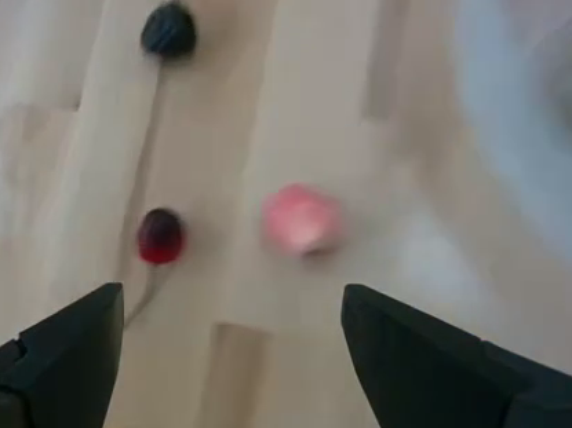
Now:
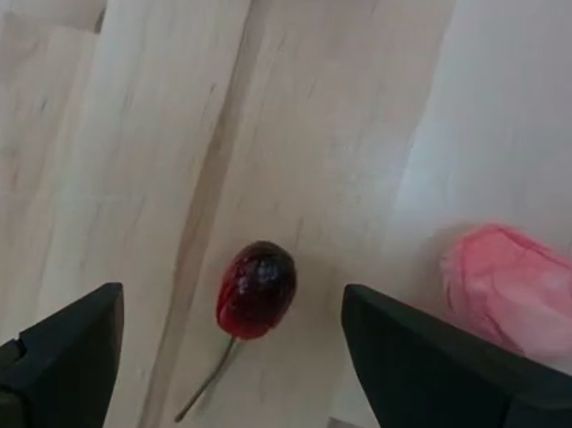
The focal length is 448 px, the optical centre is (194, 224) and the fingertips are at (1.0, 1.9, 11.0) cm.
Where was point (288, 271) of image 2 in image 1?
[178, 221]
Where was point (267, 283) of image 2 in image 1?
[163, 226]
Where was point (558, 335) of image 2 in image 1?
[317, 237]
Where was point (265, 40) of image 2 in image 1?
[166, 108]
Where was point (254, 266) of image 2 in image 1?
[153, 218]
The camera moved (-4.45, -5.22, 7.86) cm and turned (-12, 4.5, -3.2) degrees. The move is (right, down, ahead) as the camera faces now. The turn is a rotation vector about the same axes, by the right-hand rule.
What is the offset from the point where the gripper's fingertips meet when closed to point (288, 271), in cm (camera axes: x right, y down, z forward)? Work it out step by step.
Same point in image 1: (178, 221)
Lens distortion: small
With the camera's turn undone = (178, 221) rotated by (12, -4.5, 3.2) degrees = (145, 123)
Shift in y = 123 - 271 = -148 px
Pixels from centre = 123 - 224 = -101 px
Depth = (focal length * move down - pixels from centre * move ahead) / shift = (448 * (-5.22) - (-101) * 7.86) / (-148) = (-2338.56 - (-793.86)) / (-148) = -1544.7 / (-148) = 10.4 cm
Right of the camera = (x - centre x) * depth / focal length = (288 - 194) * 10.4 / 448 = 2.2 cm
Down from the camera = (y - centre y) * depth / focal length = (271 - 224) * 10.4 / 448 = 1.1 cm
Offset = (right, down, depth) - fingertips = (2.2, 1.1, 10.4) - (1.0, 1.9, 11.0) = (1.2, -0.8, -0.6) cm
Between the fingers? yes
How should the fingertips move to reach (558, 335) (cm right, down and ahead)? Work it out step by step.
Same point in image 1: (317, 237)
Lens distortion: small
With the camera's turn undone = (317, 237) rotated by (12, -4.5, 3.2) degrees = (283, 149)
Shift in x = 283 - 558 = -275 px
Pixels from centre = 283 - 194 = 89 px
Depth = (focal length * move right - pixels from centre * move ahead) / shift = (448 * (-4.45) - 89 * 7.86) / (-275) = (-1993.6 - 699.54) / (-275) = -2693.14 / (-275) = 9.8 cm
Right of the camera: about 8.1 cm
Down from the camera: about 2.5 cm
Offset = (right, down, depth) - fingertips = (8.1, 2.5, 9.8) - (1.0, 1.9, 11.0) = (7.1, 0.6, -1.2) cm
Between the fingers? no
